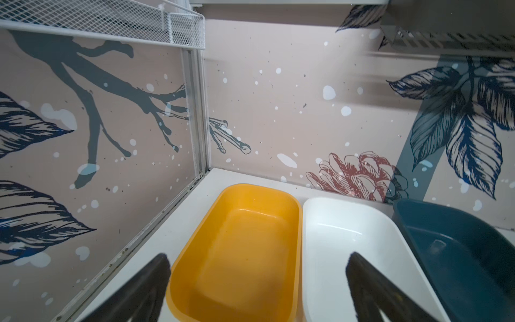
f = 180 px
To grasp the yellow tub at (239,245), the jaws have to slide left.
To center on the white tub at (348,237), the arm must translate right.
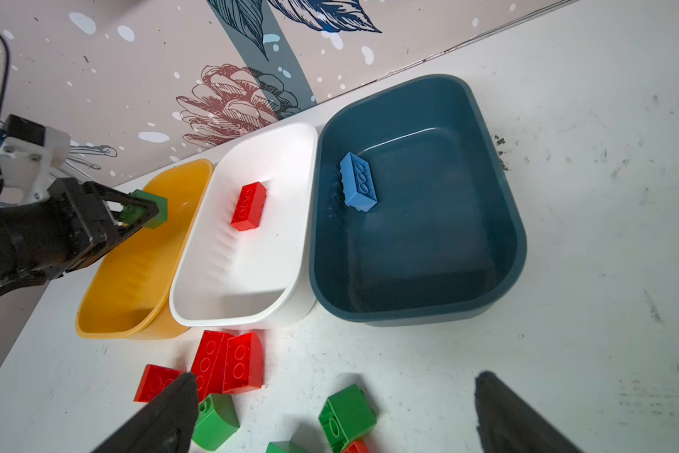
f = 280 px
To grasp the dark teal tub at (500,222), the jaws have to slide right.
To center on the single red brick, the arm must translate left.
